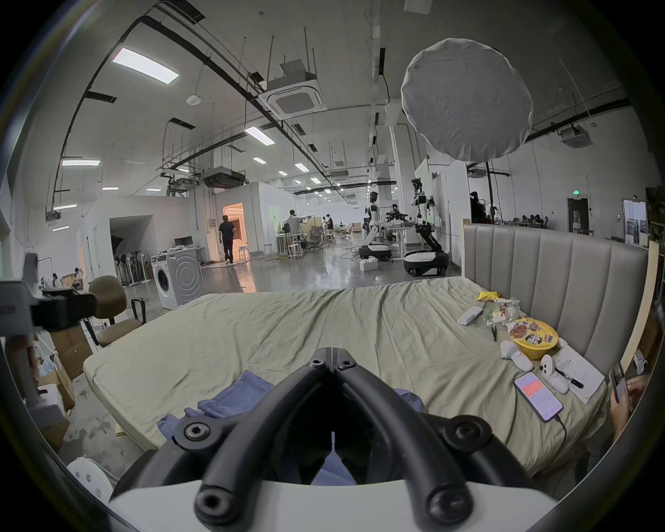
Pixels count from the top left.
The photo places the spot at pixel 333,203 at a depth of 753cm.
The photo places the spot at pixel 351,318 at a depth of 82cm.
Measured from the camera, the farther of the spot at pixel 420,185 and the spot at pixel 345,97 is the spot at pixel 345,97.
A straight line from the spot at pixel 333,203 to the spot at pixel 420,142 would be 399cm long.
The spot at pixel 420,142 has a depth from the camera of 510cm.
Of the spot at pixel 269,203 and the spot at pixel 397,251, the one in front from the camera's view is the spot at pixel 397,251.
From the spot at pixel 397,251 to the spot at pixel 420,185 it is 233cm.
